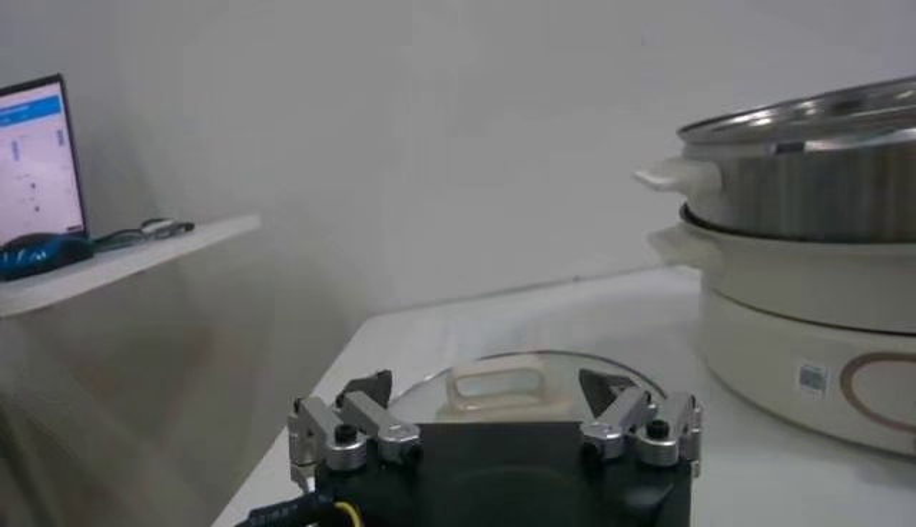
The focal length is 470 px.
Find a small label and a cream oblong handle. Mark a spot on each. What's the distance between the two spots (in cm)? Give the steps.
Small label: pixel (809, 373), depth ≈ 31.3 cm
Cream oblong handle: pixel (689, 176), depth ≈ 34.6 cm
Offset across the image ≈ 15.3 cm
Depth offset = 34.6 − 31.3 = 3.3 cm
Distance = √(offset across the image² + depth offset²) = √(15.3² + 3.3²) = 15.7 cm
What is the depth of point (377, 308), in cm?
79.9
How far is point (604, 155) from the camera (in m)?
0.690
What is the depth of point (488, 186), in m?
0.723
